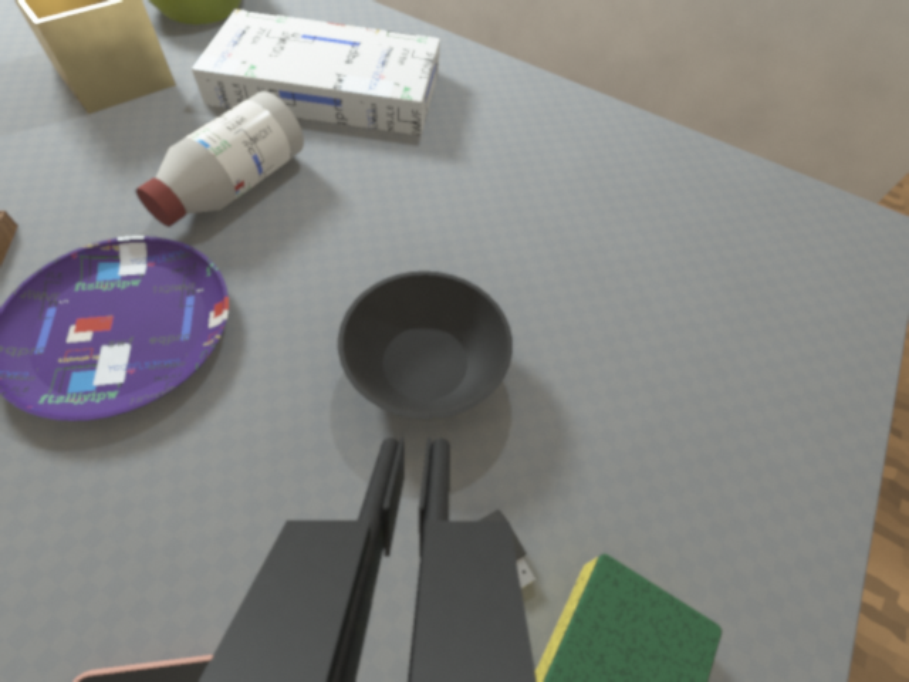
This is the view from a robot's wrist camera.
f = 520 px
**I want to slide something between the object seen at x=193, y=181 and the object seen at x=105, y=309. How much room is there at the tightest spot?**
Approx. 1 centimetre.

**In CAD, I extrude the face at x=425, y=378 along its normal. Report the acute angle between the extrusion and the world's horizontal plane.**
Approx. 90 degrees.

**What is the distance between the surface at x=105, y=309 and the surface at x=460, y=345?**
Approx. 22 centimetres.

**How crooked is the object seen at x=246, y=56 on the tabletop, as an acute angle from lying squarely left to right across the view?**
Approx. 8 degrees.

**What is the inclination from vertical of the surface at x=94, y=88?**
Approx. 0 degrees.

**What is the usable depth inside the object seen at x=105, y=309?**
Approx. 1 centimetre.

